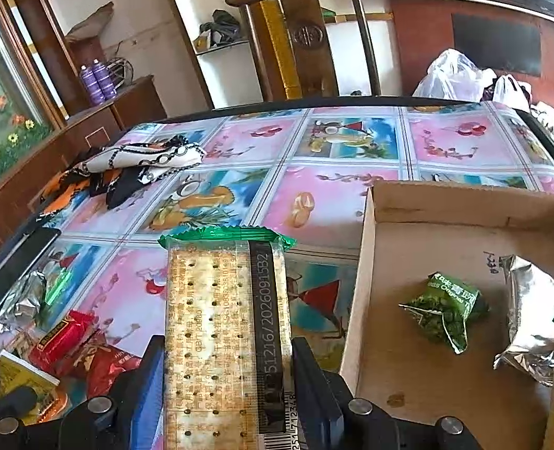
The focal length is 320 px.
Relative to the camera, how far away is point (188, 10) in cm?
118.6

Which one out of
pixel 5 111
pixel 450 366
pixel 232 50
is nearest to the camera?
pixel 450 366

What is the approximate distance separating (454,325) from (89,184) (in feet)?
1.724

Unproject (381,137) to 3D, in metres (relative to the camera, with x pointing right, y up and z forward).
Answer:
(0.138, 0.115, 0.394)

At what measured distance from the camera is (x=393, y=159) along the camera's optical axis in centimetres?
34.9

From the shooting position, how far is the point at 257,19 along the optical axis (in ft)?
3.992

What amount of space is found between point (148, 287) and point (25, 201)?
45.28 inches

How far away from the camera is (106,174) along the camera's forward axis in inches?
17.96

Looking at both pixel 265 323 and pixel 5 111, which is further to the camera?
pixel 5 111

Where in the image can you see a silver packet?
[537, 307]

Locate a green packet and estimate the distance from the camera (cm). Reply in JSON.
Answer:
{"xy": [443, 310], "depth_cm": 16.4}

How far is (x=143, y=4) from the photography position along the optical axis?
1279 millimetres

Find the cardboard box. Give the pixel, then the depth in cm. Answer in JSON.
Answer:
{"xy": [367, 287], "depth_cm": 20.8}

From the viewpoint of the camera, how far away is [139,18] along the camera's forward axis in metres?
1.337

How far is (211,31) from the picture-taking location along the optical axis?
125.3 centimetres

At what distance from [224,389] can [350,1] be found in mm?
1574

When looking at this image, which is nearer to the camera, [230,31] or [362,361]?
[362,361]

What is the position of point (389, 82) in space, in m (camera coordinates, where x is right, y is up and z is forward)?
(0.562, 0.691, 1.375)

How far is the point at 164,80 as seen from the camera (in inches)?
62.08

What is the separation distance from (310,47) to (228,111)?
21.06 inches
